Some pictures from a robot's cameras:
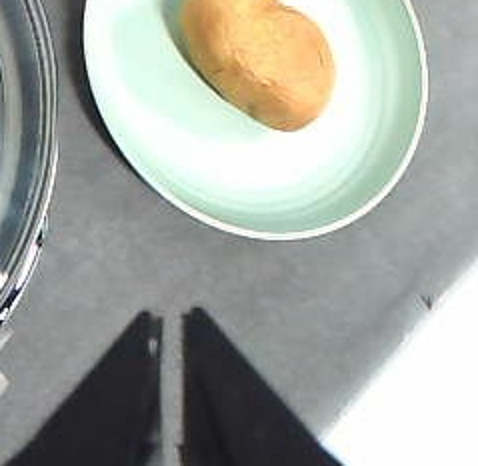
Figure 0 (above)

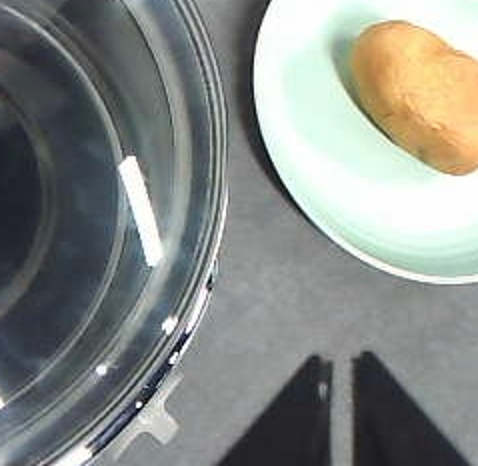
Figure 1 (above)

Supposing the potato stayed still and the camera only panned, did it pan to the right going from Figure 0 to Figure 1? No.
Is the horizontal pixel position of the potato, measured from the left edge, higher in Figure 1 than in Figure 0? Yes.
